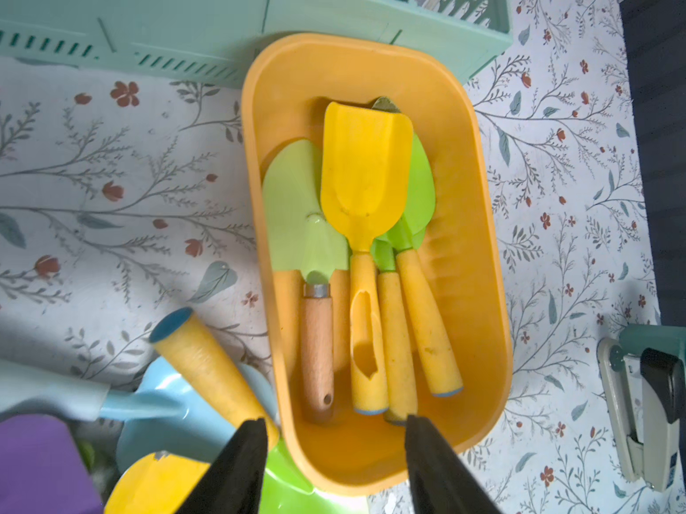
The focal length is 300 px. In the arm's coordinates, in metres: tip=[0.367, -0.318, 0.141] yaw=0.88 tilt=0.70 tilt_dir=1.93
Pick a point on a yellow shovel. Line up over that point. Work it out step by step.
Yellow shovel: pixel (366, 137)
Where the gripper would land: (286, 385)
Error right in the image ≈ 0.064 m
Error up in the image ≈ 0.150 m
Image right, in the arm's axes = (cos(yaw), sin(yaw)) = (cos(0.88), sin(0.88)) = (0.637, 0.771)
Image up, in the arm's axes = (-sin(yaw), cos(yaw)) = (-0.771, 0.637)
Move = error right × image right + error up × image up = 0.064 × (0.637, 0.771) + 0.150 × (-0.771, 0.637) = (-0.075, 0.145) m
Goal = tip + move = (0.367, -0.318) + (-0.075, 0.145) = (0.292, -0.173) m
Distance to move = √((-0.075)² + 0.145²) = 0.163 m
Lined up before the move (within 0.02 m)? 0.163 ≥ 0.02, so no
